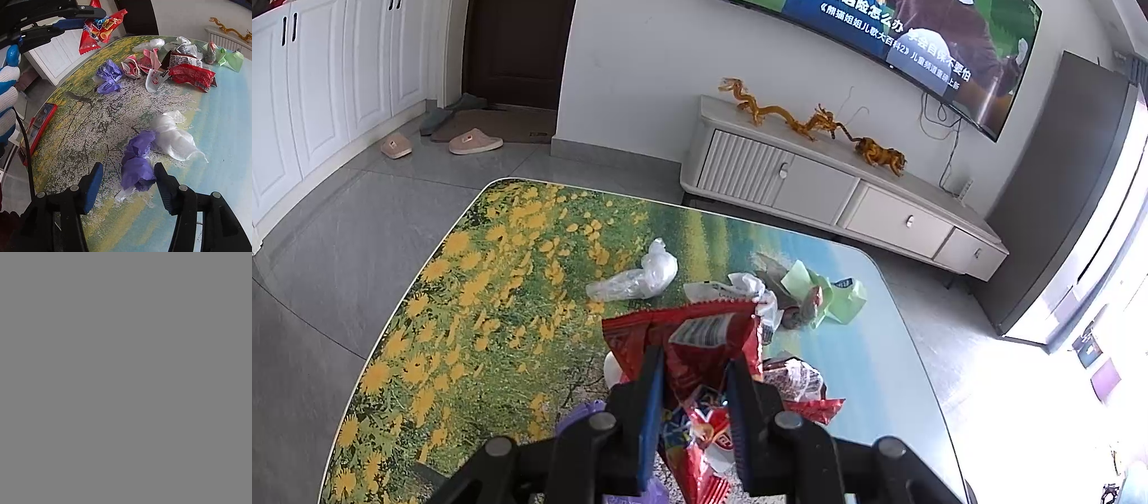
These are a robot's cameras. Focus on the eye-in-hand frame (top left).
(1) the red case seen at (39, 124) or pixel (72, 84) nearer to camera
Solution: the red case seen at (39, 124)
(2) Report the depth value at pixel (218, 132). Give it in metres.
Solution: 0.121 metres
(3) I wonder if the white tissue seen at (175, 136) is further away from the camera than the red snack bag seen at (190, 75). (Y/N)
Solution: N
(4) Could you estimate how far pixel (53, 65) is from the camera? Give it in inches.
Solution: 53.4 inches
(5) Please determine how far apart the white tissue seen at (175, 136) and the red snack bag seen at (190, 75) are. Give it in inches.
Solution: 4.3 inches
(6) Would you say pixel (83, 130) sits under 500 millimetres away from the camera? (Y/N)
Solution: Y
